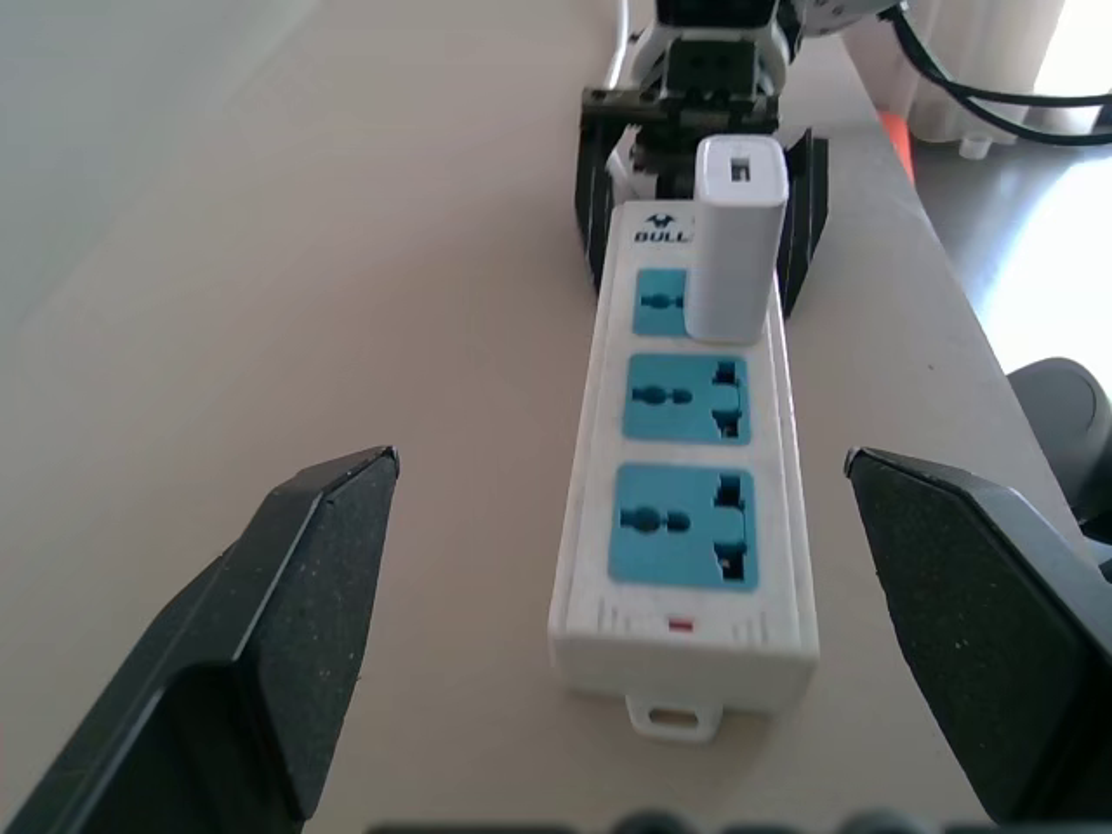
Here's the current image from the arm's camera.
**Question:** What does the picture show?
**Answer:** A white power strip with blue-green sockets and a white charger plugged in lies between black gripper fingers, with another black gripper at its far end.

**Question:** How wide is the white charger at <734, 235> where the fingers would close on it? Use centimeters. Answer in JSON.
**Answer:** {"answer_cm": 2.0}

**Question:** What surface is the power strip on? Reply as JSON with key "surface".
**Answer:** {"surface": "plain light beige-grey tabletop"}

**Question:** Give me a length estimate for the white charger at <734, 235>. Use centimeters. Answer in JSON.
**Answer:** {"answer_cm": 5.2}

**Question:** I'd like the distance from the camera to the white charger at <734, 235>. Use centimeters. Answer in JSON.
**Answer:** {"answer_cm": 16.4}

